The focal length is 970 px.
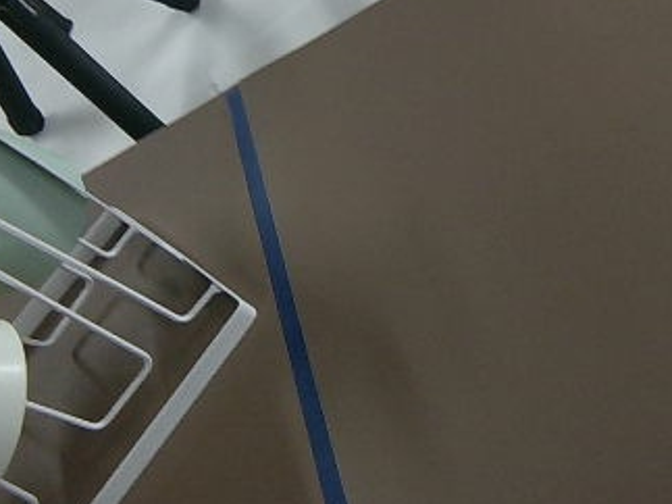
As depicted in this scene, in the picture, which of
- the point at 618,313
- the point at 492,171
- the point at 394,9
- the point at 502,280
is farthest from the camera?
the point at 394,9

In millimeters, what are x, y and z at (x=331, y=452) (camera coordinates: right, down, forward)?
(-1, 89, 440)

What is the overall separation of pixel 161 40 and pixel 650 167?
0.484 meters

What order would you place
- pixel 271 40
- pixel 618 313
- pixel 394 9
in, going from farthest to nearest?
pixel 271 40, pixel 394 9, pixel 618 313

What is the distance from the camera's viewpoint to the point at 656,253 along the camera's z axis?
404mm

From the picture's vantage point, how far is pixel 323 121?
0.528 metres

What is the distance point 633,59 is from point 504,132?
0.071 metres

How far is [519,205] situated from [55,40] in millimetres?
372

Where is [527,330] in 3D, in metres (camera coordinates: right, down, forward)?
(0.083, 0.034, 0.418)

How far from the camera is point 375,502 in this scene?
0.420 metres

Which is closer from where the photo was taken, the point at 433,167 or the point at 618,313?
the point at 618,313

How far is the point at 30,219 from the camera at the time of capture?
17.69 inches

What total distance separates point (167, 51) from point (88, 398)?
13.90 inches

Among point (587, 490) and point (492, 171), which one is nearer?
point (587, 490)

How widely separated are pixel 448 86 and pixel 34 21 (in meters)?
0.314

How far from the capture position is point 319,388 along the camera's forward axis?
458 millimetres

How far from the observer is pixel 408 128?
498 mm

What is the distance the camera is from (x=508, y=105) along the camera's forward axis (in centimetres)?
47.3

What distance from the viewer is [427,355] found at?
0.437m

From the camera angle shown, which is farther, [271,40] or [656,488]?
[271,40]

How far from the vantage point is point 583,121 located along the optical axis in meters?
0.448

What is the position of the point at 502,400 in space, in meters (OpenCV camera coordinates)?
(0.071, 0.063, 0.411)

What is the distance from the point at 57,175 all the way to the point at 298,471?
174 mm
